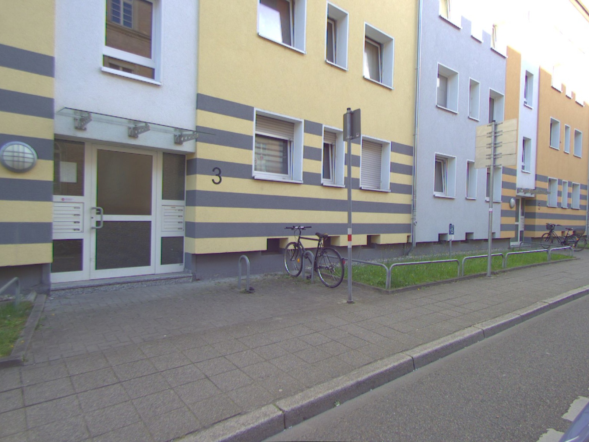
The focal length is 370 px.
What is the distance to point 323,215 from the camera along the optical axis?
8611mm

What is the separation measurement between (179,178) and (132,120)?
1.31m

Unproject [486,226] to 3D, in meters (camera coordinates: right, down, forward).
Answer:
(7.17, 0.19, 13.38)

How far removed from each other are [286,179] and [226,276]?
7.51 feet

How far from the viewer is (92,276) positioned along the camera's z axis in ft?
19.8

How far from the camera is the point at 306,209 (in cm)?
822

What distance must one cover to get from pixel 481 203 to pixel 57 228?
12.8m

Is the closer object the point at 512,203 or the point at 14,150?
the point at 14,150

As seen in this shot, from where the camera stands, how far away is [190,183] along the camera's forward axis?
6.81 m

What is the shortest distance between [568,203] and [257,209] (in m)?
18.6

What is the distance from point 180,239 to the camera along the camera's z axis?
22.9ft

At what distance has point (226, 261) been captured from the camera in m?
7.18

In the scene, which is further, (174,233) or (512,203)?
(512,203)

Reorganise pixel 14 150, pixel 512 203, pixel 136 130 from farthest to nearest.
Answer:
pixel 512 203, pixel 136 130, pixel 14 150

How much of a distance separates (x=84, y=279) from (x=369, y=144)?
730 cm

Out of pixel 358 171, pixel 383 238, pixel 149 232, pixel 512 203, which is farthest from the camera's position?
pixel 512 203

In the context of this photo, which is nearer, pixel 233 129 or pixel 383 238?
pixel 233 129

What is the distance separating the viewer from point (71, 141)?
5796mm

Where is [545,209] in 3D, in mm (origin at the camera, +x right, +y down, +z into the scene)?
(11676, -538, 16509)

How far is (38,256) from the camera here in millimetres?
5199

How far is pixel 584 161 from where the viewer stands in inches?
764

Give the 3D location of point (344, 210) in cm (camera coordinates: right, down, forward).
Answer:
(123, -26, 900)

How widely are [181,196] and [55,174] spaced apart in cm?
197
